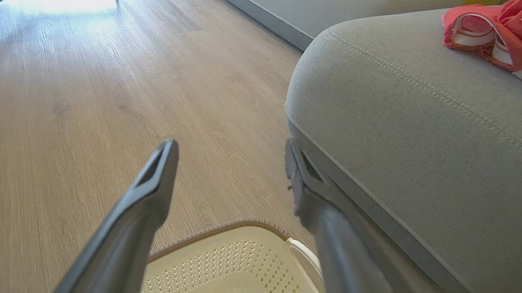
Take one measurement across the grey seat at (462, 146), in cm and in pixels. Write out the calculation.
Actual size ≈ 34.8 cm
Endpoints: (400, 246), (509, 73)
Apparent size = sqrt((509 - 400)^2 + (246 - 73)^2) = 204 px
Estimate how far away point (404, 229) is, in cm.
47.1
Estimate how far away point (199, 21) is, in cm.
134.1
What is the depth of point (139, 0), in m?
1.462
